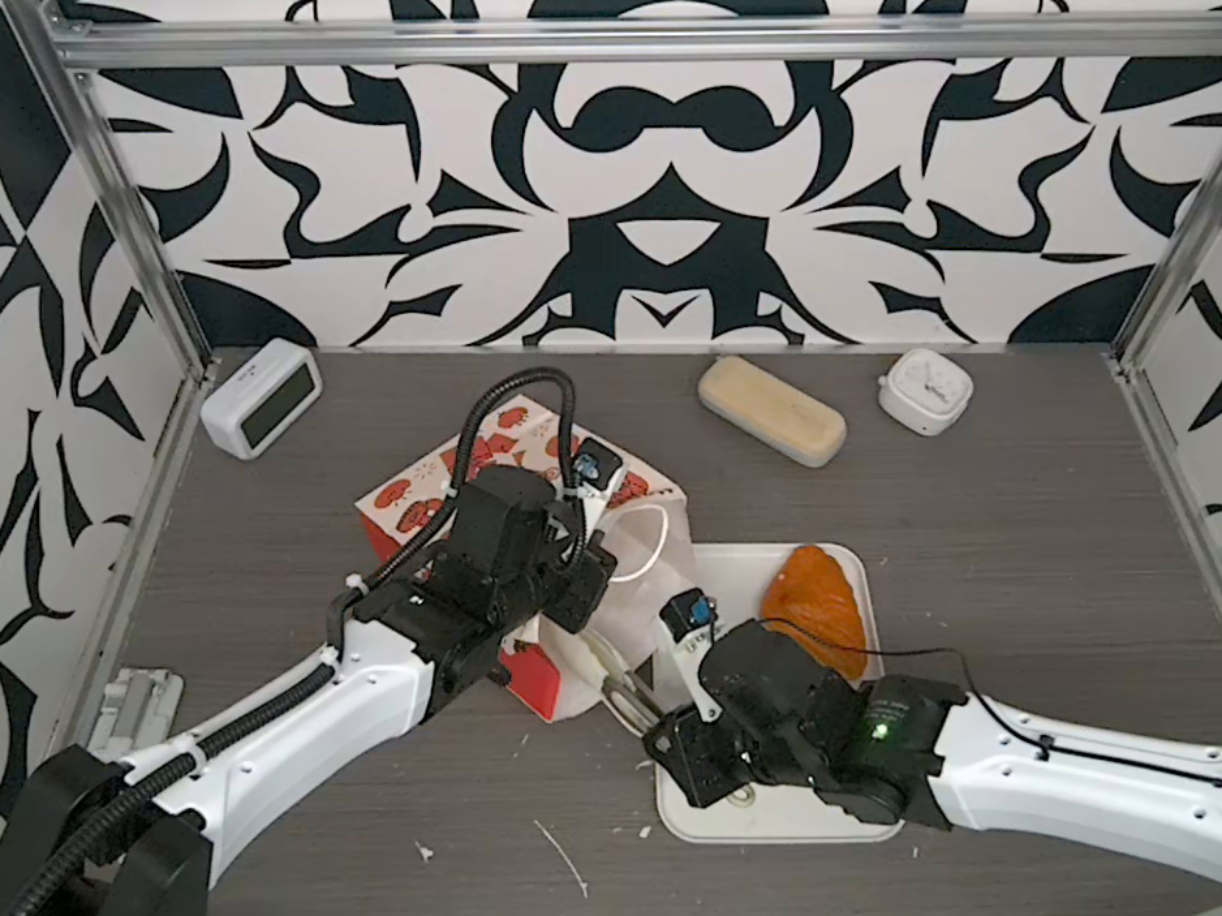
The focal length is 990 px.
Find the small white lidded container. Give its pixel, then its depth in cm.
(924, 390), 115.3 cm
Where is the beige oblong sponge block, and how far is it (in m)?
(740, 394), 1.154 m
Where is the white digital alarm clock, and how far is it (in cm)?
(255, 407), 108.5 cm
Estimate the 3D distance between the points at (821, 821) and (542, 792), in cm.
24.4
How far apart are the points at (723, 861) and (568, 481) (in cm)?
37.4
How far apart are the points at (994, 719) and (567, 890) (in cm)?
43.4
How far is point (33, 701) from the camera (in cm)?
94.9
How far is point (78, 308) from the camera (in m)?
1.04
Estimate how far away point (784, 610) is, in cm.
96.5
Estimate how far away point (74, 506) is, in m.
1.03
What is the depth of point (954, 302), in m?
1.23
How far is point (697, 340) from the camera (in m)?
1.26
